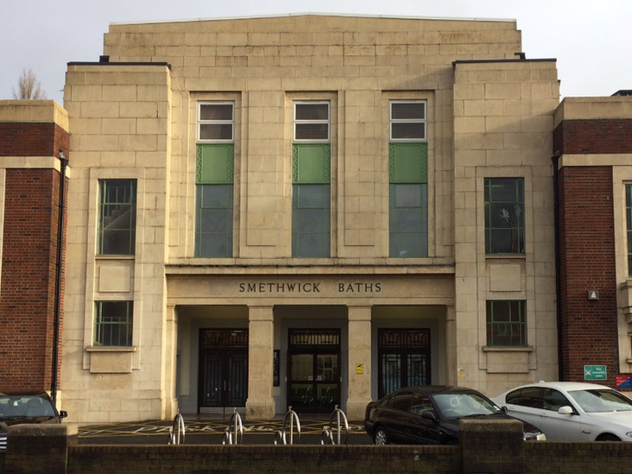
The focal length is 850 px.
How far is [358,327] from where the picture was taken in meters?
25.0

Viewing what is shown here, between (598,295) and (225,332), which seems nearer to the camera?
(598,295)

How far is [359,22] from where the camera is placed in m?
26.3

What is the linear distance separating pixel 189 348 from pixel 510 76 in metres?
13.2

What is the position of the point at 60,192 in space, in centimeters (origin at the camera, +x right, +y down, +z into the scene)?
(-733, -126, 2463)

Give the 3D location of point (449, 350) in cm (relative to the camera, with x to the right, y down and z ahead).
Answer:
(390, 334, 2482)

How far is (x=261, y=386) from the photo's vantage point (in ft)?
81.1

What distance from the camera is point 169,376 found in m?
25.0

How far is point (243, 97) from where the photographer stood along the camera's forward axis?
2600 cm

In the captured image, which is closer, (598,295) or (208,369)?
(598,295)

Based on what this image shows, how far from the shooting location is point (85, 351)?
2445 cm

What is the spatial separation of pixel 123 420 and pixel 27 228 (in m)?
6.00

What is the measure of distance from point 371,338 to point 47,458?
14656 mm

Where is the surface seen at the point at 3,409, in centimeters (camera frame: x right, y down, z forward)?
(-625, 346, 1724)

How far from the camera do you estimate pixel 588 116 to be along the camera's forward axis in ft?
78.4

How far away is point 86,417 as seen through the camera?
79.2ft

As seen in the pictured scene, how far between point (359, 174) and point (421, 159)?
6.46 feet

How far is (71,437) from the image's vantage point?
1447cm

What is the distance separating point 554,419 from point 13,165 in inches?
641

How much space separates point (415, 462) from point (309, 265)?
11.5 metres

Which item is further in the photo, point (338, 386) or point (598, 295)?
point (338, 386)
